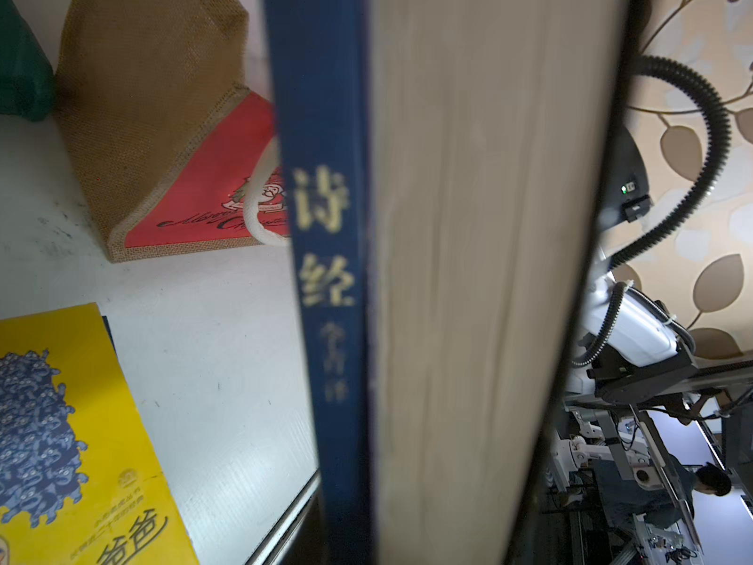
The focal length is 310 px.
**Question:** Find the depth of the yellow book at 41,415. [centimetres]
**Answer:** 16.8

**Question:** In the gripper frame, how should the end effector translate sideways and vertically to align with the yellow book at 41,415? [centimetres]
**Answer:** left by 18.9 and down by 4.8

